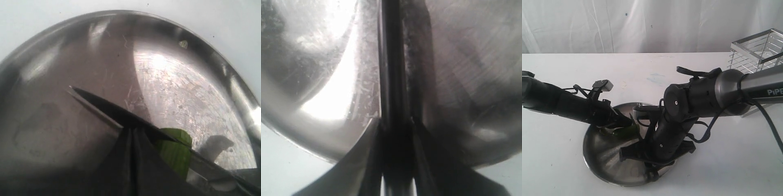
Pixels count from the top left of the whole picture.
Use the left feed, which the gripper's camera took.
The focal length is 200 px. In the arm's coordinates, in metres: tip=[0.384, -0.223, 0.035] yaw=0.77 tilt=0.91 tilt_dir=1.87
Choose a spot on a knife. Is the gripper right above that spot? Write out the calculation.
Knife: at (102, 107)
Going straight down, the gripper lands at: (118, 146)
Error right in the image ~ -0.015 m
Error up in the image ~ 0.024 m
Image right, in the arm's axes = (cos(yaw), sin(yaw)) = (cos(0.77), sin(0.77)) = (0.718, 0.696)
Image up, in the arm's axes = (-sin(yaw), cos(yaw)) = (-0.696, 0.718)
Move = error right * image right + error up * image up = -0.015 * (0.718, 0.696) + 0.024 * (-0.696, 0.718) = (-0.027, 0.007) m
New position = tip + move = (0.384, -0.223) + (-0.027, 0.007) = (0.357, -0.216) m
Distance to move = sqrt((-0.027)**2 + 0.007**2) = 0.028 m
Lined up (within 0.02 m)? 0.028 >= 0.02, so no
